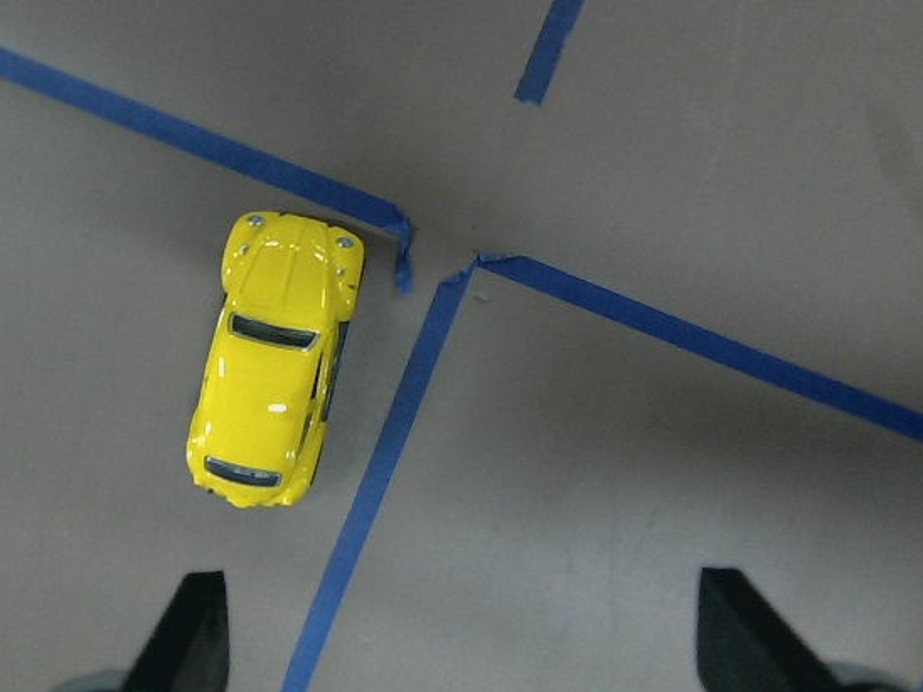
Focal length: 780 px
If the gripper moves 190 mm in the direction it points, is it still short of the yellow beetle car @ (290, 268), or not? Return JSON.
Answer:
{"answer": false}
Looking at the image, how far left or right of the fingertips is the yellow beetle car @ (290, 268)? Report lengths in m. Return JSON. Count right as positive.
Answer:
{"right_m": -0.046}
